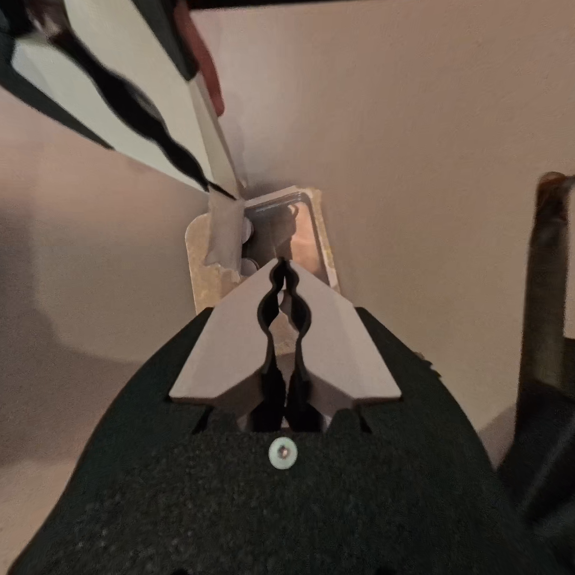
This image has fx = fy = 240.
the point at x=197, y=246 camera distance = 21 cm.
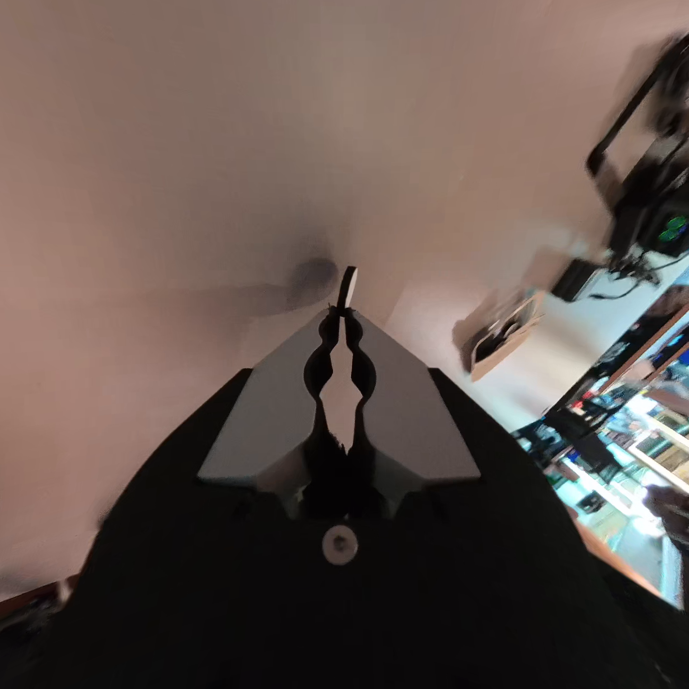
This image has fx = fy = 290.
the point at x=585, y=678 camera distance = 4 cm.
